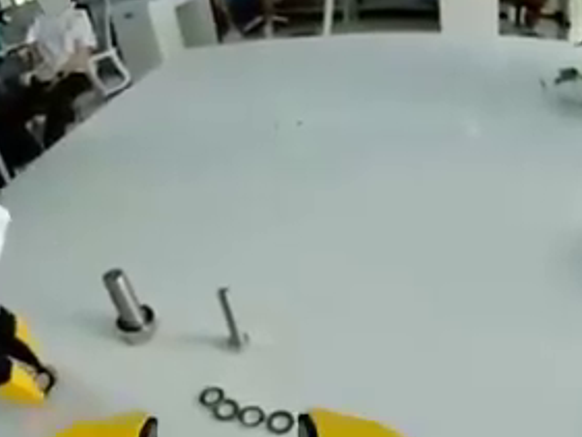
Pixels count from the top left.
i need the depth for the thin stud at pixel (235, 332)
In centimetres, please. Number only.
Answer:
32.5
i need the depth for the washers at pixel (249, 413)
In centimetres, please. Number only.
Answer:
28.4
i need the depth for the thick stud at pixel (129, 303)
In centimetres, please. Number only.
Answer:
32.8
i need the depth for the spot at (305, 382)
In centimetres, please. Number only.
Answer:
30.1
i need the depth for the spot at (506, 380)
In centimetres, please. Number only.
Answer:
27.5
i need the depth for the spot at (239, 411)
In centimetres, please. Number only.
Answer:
28.5
